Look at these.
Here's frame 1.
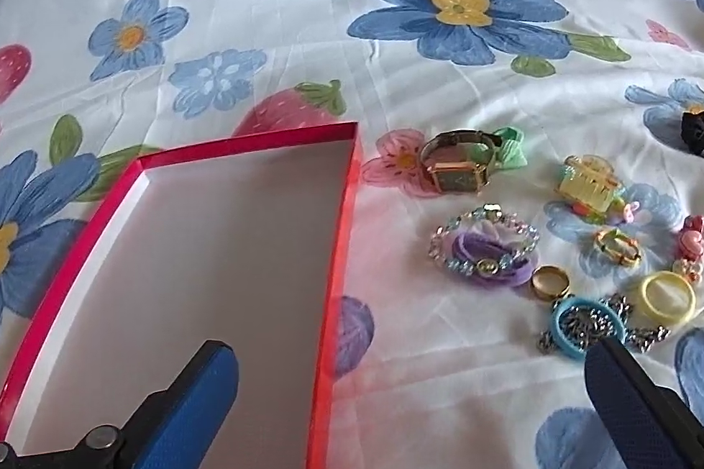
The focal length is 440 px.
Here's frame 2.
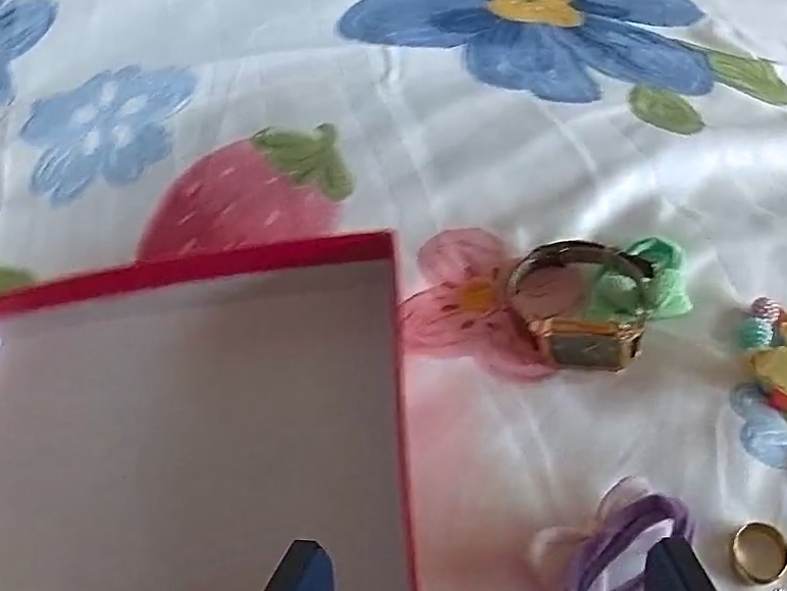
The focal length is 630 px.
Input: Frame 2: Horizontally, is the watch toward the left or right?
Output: Right
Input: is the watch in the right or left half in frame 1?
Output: Right
